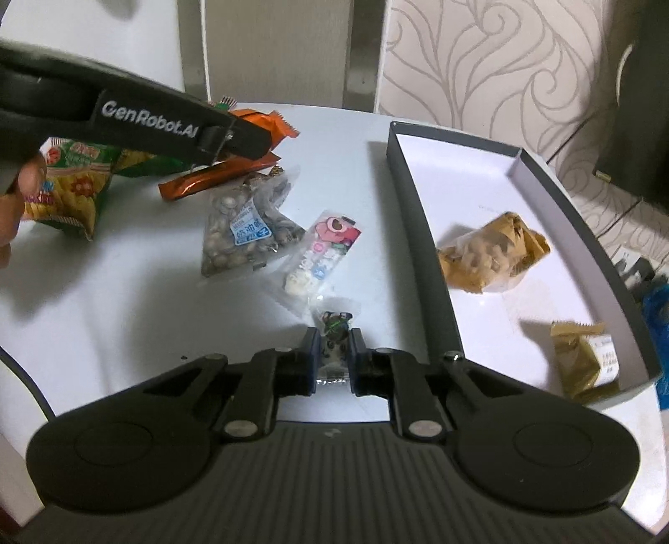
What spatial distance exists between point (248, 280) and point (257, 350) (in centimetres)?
5.1

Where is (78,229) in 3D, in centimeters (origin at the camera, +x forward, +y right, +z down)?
(20.3, -21.7, -2.9)

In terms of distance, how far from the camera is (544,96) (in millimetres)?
420

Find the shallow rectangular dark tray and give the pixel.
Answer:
(422, 234)

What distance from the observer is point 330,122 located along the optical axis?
0.387m

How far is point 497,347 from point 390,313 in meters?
0.072

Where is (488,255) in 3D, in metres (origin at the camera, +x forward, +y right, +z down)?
(0.182, 0.100, -0.005)

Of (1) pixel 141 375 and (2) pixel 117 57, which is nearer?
(1) pixel 141 375

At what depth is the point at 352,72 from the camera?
1.454 ft

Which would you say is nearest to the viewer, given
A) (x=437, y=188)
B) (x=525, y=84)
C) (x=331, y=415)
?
(x=331, y=415)

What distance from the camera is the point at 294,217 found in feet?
0.807

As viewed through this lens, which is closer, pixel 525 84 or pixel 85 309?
pixel 85 309

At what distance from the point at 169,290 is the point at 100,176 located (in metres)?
0.153

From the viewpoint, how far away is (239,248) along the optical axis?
19.7 centimetres

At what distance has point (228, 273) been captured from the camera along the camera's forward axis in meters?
0.201

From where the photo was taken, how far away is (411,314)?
0.188 meters

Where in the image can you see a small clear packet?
(333, 335)

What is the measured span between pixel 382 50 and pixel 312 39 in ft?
0.384

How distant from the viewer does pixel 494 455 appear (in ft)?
0.143
